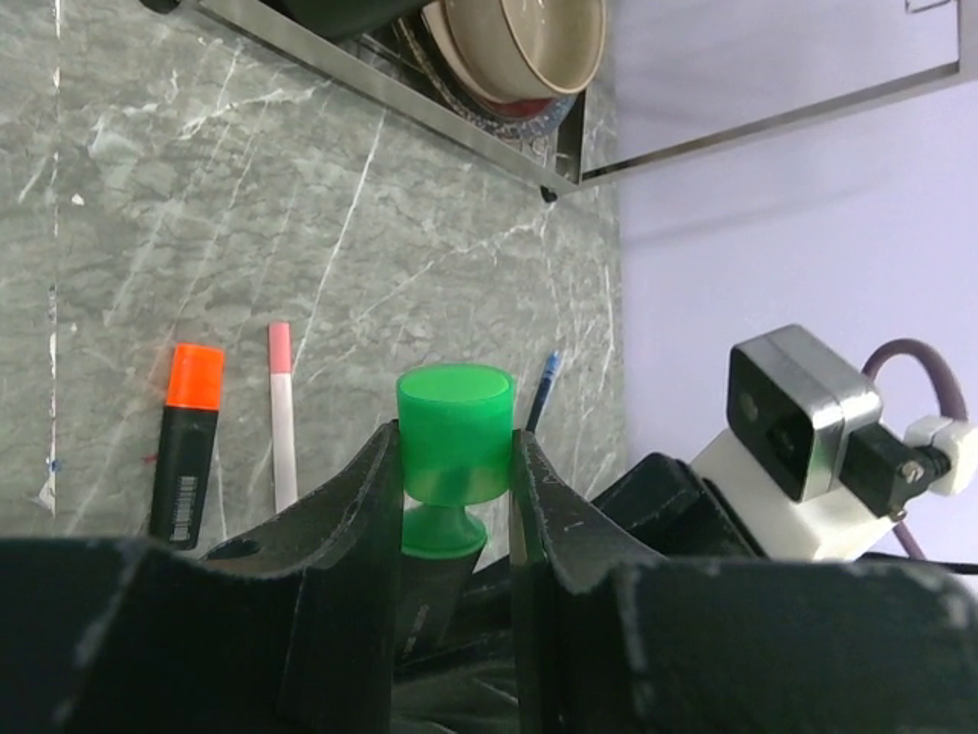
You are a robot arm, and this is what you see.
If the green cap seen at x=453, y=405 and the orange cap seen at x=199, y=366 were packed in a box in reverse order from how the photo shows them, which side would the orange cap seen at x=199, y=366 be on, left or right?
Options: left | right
right
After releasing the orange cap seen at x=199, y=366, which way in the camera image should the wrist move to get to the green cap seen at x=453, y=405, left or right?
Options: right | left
right
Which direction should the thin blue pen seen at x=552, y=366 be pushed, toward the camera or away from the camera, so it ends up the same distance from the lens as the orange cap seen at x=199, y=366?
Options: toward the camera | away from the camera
toward the camera
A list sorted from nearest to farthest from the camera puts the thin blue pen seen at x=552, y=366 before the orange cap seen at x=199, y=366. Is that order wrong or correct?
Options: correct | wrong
wrong
